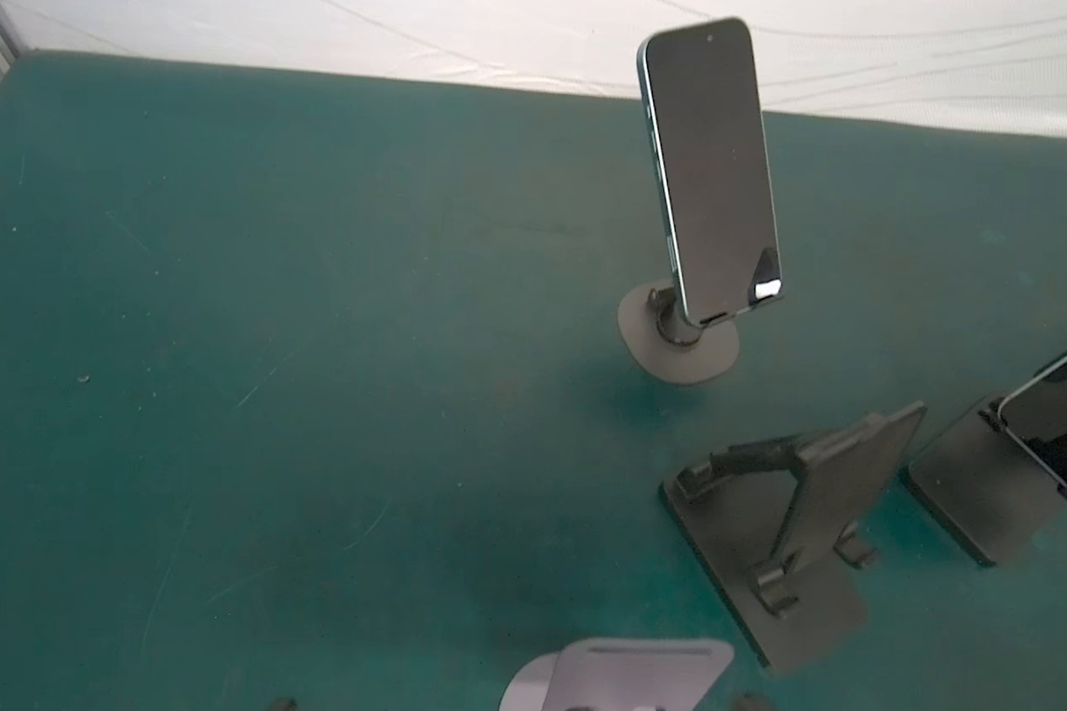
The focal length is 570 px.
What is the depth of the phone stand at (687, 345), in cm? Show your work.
Real size ≈ 8.5 cm
Opposite edges: (620, 302), (725, 370)
Size in the image = √((725 − 620)² + (370 − 302)²) = 125 px
Distance from the camera = focal length × real size / size in the image = 570 × 8.5 / 125 = 38.8 cm
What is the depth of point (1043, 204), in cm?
49.5
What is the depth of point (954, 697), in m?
0.302
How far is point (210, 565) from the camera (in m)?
0.305
